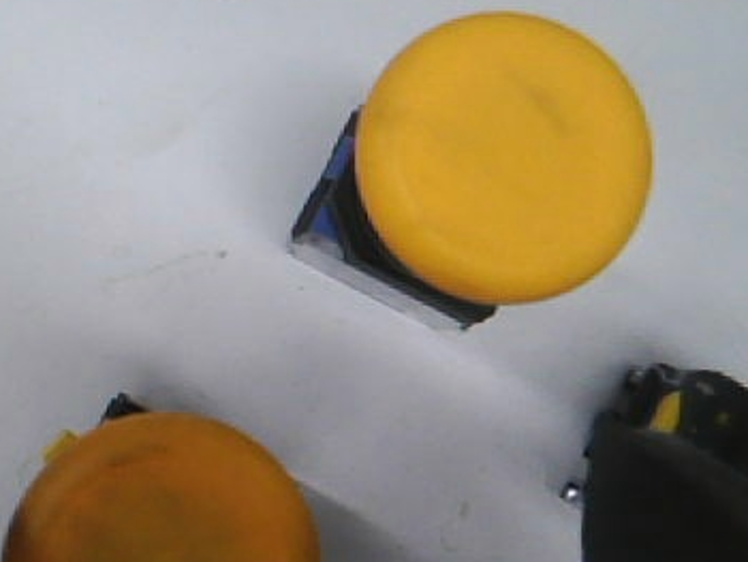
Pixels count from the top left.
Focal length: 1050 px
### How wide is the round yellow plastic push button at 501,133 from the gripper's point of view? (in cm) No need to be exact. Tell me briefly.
4 cm wide.

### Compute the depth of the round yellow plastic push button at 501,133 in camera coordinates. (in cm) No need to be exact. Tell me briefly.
Maybe 13 cm.

